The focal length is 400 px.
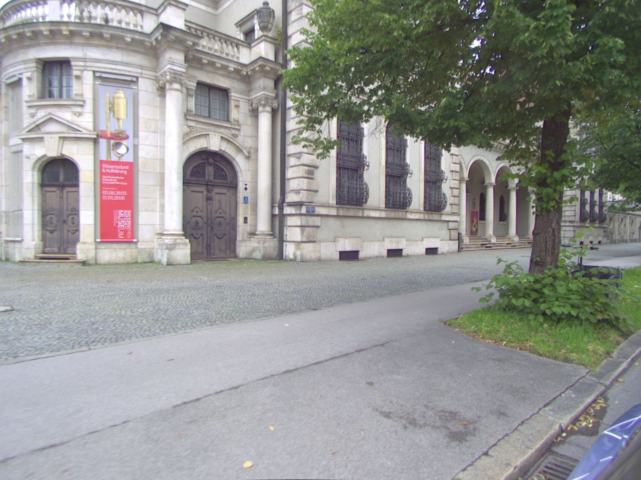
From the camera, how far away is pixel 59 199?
12.4 metres

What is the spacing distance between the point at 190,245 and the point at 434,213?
12.1m

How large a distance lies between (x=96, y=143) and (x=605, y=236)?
154ft

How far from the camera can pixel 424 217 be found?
64.7 ft

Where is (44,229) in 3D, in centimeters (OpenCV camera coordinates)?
(-900, -34, 1248)

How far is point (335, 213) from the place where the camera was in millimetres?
15618

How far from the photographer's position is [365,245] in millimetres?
16790

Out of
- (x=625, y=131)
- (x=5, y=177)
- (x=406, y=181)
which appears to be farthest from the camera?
(x=406, y=181)

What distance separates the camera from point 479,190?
113 ft

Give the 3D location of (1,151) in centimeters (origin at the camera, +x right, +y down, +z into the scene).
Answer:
(-1122, -298, 1331)

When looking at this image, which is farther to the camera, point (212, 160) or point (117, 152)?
point (212, 160)

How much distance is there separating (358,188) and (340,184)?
1.09 meters

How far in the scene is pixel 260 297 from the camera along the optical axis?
7.78 m

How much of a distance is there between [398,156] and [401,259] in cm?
488

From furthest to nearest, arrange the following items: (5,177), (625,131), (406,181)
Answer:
(406,181), (5,177), (625,131)

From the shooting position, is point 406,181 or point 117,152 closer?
point 117,152

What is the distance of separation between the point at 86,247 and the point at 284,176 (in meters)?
7.15

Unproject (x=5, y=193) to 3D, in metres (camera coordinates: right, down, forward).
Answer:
(-10.75, -1.54, 12.98)

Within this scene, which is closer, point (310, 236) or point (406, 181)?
point (310, 236)

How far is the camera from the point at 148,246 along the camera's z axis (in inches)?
509

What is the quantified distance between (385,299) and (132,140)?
9757 millimetres

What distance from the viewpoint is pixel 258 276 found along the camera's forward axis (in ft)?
36.5

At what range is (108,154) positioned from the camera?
12297 mm
